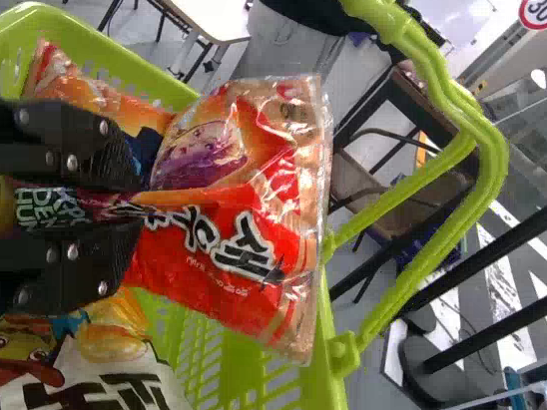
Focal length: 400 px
How far does the surface at (x=441, y=318) lie from the point of view of this shot? Roughly is fine.
approximately 7 feet
So is the surface at (x=457, y=205) further from the camera than 6.7 feet, would you say? Return a boolean.
false
need distance the surface at (x=357, y=301) to the surface at (x=390, y=78)
Roughly is fine.
approximately 4 feet
depth from camera for the surface at (x=461, y=327)
Roughly is fine.
approximately 8 feet
between the surface at (x=418, y=110) and the surface at (x=357, y=301) which is further from camera
the surface at (x=357, y=301)
Please report the distance between the lens and the surface at (x=390, y=78). Roughly is fine.
approximately 3 feet
What is the distance between the camera and the surface at (x=361, y=308)? Roughly is fine.
approximately 6 feet
Based on this photo, what's the distance between the surface at (x=418, y=110) and the surface at (x=441, y=318)? Roughly is fine.
approximately 6 feet
